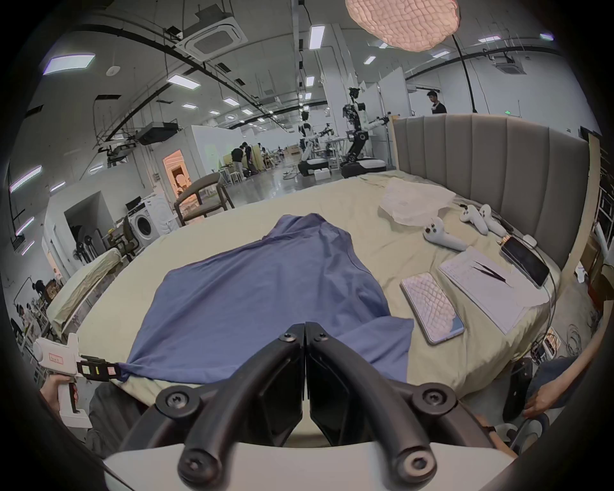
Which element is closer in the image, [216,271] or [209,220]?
[216,271]

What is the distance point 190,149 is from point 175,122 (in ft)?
5.163

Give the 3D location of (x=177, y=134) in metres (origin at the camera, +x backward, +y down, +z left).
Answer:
(-5.212, -4.508, 5.252)

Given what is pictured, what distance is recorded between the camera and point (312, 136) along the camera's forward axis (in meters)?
3.577

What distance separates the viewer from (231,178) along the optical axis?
21.809ft

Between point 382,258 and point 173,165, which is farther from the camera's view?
point 173,165

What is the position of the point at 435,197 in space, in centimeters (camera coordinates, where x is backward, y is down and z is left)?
(-50.6, -16.5, -43.6)

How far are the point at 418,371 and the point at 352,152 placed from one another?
9.426ft

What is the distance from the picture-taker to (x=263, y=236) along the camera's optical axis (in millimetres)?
668

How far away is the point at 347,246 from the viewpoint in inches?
19.12

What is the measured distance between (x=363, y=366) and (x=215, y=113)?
9.060 metres

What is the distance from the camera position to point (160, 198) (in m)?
2.460

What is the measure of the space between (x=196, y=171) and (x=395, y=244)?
7.967 m

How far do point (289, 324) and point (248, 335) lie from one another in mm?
84

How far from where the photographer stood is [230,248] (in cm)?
64.1

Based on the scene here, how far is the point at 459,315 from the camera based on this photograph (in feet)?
0.744

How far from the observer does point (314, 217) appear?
62.8cm

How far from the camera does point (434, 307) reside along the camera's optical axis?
0.261m

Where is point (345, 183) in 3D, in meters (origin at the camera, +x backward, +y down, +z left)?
(-1.035, -0.378, -0.231)

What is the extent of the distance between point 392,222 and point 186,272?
0.731 m

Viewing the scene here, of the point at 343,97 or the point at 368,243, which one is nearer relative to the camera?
the point at 368,243

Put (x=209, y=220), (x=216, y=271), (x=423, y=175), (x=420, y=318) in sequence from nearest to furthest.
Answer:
1. (x=420, y=318)
2. (x=216, y=271)
3. (x=423, y=175)
4. (x=209, y=220)

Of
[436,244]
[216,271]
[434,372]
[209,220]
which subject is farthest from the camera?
[209,220]
